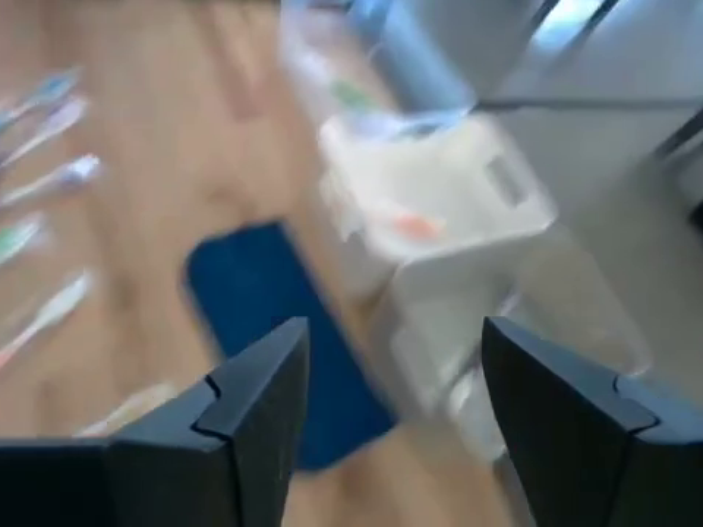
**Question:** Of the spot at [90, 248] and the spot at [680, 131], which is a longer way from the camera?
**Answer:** spot at [680, 131]

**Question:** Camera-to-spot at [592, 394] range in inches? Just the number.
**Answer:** 2.7

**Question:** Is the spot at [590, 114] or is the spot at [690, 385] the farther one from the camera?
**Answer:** spot at [590, 114]

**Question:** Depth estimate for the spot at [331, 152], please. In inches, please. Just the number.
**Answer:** 14.8

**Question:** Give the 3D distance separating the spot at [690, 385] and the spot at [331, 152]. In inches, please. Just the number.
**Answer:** 80.0

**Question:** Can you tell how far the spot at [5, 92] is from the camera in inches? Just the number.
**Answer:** 15.3

